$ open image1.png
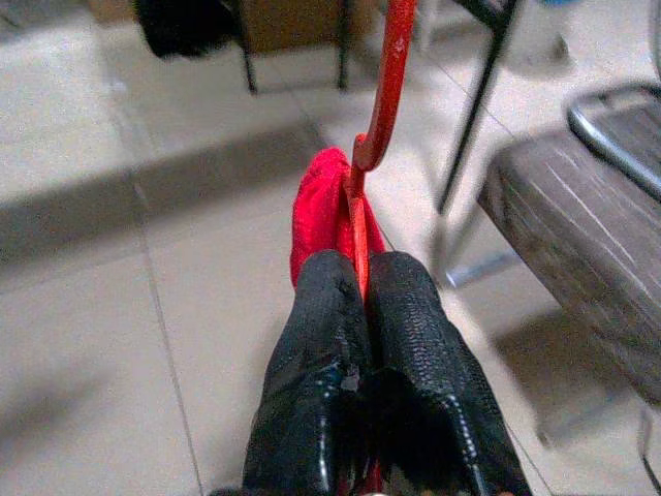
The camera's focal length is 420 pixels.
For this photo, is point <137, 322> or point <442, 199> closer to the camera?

Point <137, 322>

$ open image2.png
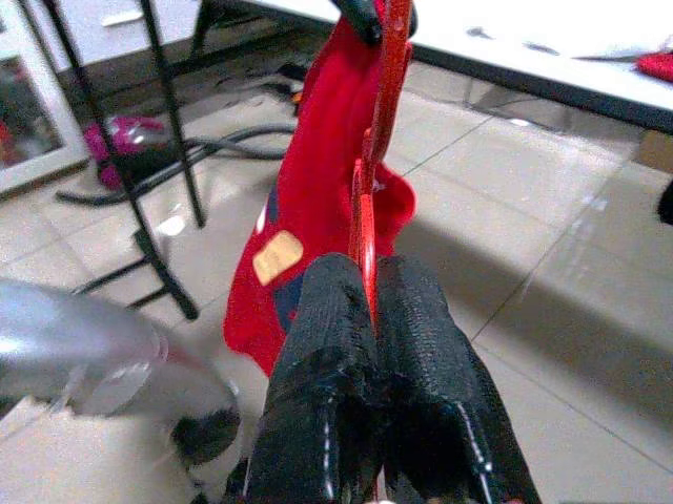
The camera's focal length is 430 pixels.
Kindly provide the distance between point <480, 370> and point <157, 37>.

107.3 cm

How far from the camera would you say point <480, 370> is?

6.4 cm

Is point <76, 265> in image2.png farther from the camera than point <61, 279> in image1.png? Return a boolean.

True

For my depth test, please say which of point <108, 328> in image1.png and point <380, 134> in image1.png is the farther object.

Point <108, 328> in image1.png

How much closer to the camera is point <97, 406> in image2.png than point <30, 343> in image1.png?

46.4 cm

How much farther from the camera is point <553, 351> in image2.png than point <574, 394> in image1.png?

15.7 cm

